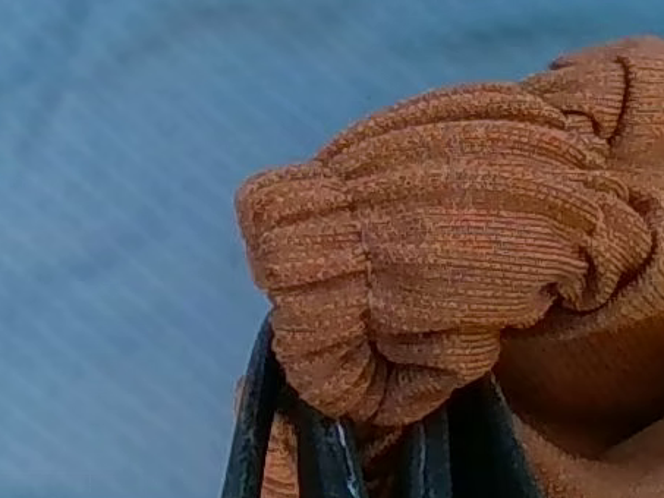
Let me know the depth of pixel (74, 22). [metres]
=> 0.244 metres
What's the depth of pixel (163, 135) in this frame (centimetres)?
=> 24.8 centimetres
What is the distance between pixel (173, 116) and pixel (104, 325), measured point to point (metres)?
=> 0.057 metres
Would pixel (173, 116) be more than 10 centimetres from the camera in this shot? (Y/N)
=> Y
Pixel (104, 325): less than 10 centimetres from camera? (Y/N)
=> N
